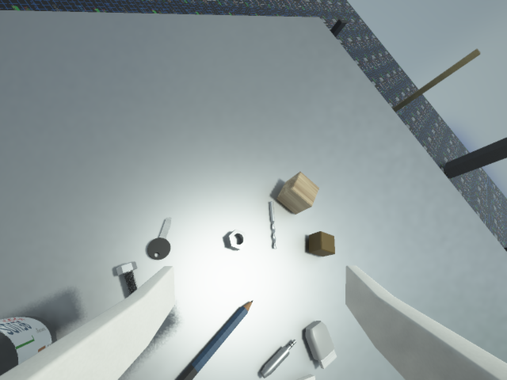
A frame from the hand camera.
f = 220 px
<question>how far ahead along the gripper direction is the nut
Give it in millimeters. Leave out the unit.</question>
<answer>129</answer>
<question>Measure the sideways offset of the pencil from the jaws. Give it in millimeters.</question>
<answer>37 left</answer>
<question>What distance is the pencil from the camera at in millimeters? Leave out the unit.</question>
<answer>193</answer>
